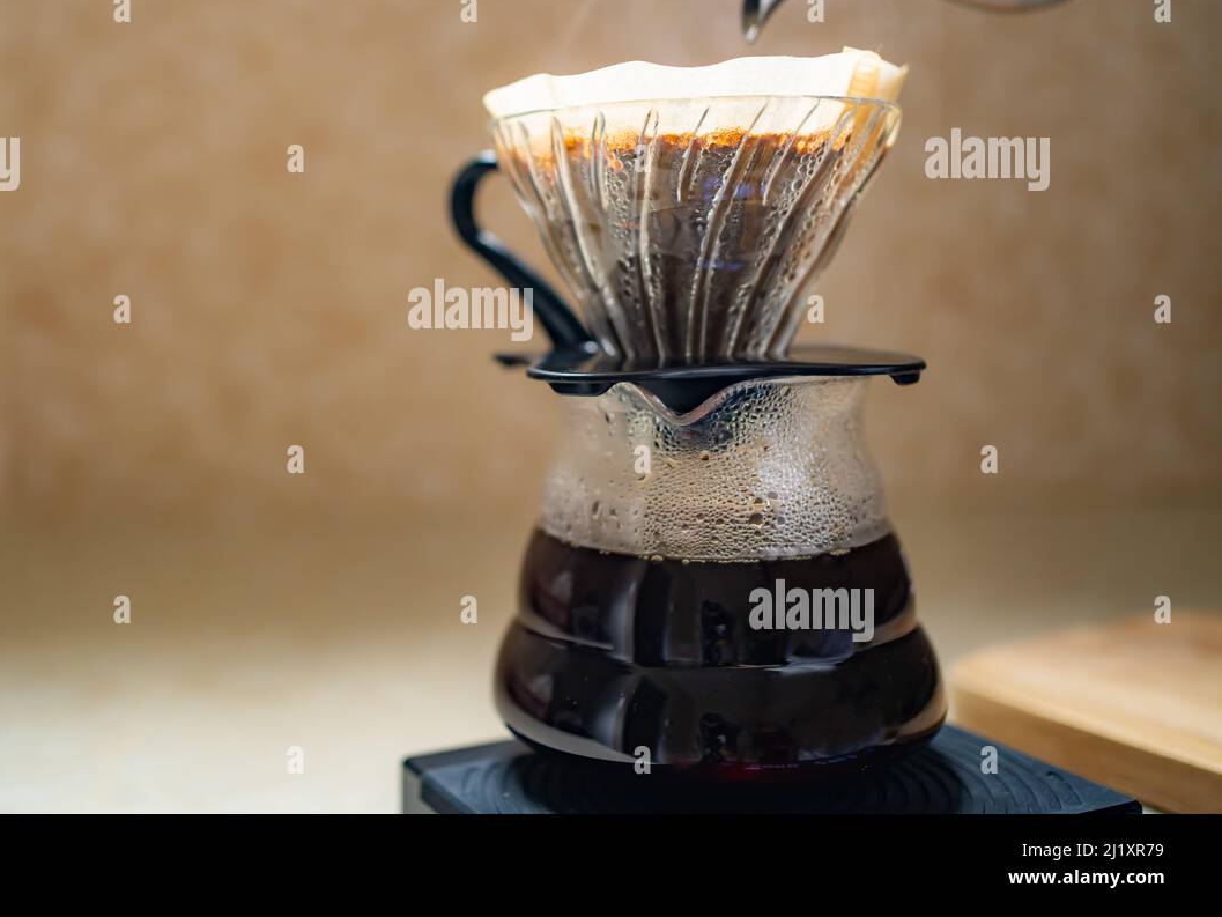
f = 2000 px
Question: Which is at a greater distance from the camera, the spot at pixel 733,89 or the black dripper handle located at 509,261?
Answer: the black dripper handle located at 509,261

Question: How far into the scene is the black digital scale located at 860,791, counting from the camera in cm? Round it.
Answer: approx. 54 cm

Question: Give me the range from the camera to the glass carafe located at 719,590. (in cm) Round it.
Answer: approx. 53 cm

Question: Distance of the paper coffee filter located at 704,82 from the lens in cm? Round it.
Answer: approx. 54 cm

